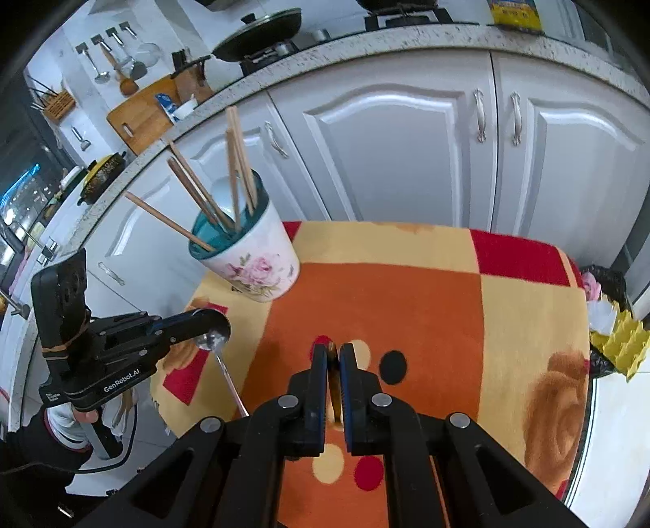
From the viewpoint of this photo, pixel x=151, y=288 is 671 millimeters away.
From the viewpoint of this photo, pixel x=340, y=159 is 523 millimeters away.
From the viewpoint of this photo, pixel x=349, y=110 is 405 millimeters away.
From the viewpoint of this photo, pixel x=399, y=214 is 607 millimeters away.
